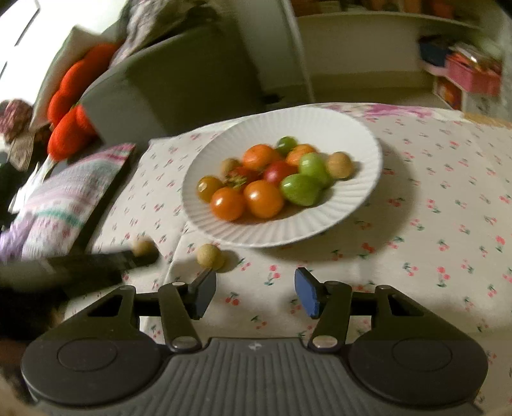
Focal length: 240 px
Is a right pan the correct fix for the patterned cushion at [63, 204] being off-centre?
no
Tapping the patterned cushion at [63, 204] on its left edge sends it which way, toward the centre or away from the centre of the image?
toward the centre
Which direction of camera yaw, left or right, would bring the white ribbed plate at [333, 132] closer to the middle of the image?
right
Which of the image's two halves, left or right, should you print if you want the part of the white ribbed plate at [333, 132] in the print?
right
